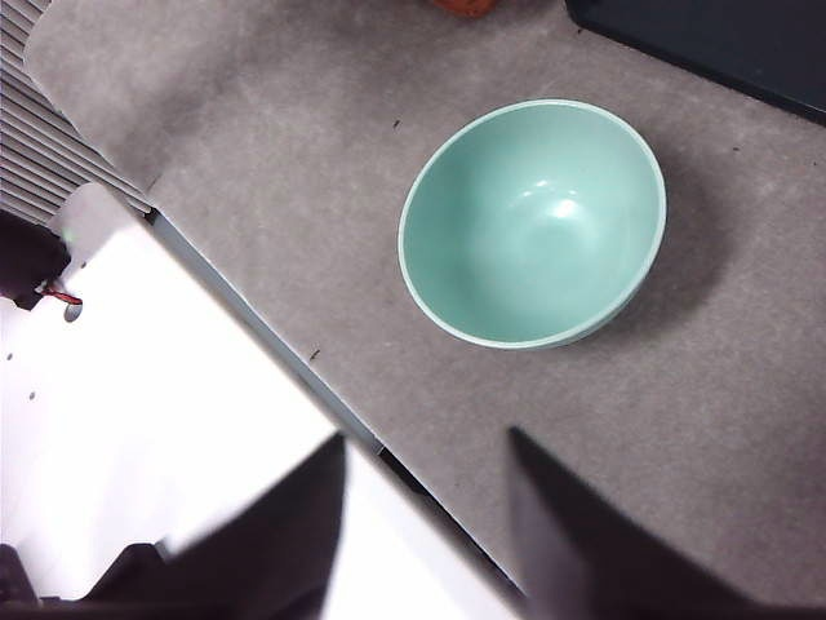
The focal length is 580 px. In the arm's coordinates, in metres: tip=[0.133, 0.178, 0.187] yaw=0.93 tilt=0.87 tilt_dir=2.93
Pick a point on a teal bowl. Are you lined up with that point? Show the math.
Teal bowl: at (532, 226)
Spot straight below the gripper: (587, 506)
Error right in the picture ≈ -0.012 m
Error up in the picture ≈ 0.140 m
Picture right, in the arm's axes = (cos(yaw), sin(yaw)) = (cos(0.93), sin(0.93)) = (0.598, 0.802)
Picture up, in the arm's axes = (-sin(yaw), cos(yaw)) = (-0.802, 0.598)
Move = error right · picture right + error up · picture up = -0.012 · (0.598, 0.802) + 0.140 · (-0.802, 0.598) = (-0.119, 0.074) m
Goal = tip + move = (0.133, 0.178) + (-0.119, 0.074) = (0.014, 0.252) m
Distance to move = √((-0.119)² + 0.074²) = 0.140 m
Lined up (within 0.02 m)? 0.140 ≥ 0.02, so no
